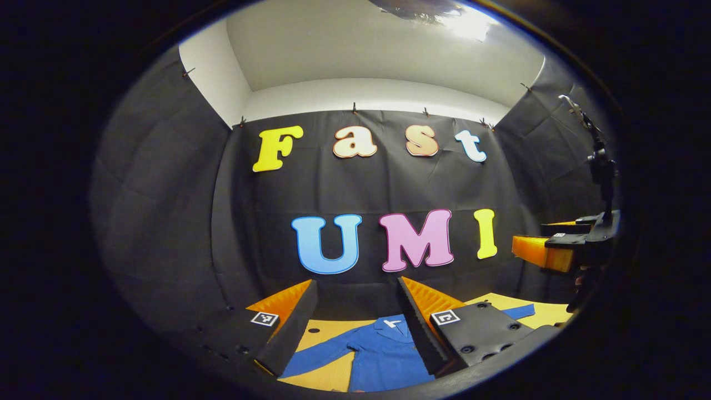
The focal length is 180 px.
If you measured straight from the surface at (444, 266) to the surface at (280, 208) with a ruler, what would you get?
They're about 885 mm apart.
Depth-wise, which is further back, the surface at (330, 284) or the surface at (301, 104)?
That would be the surface at (301, 104).
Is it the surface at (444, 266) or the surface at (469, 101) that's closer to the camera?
The surface at (444, 266) is in front.
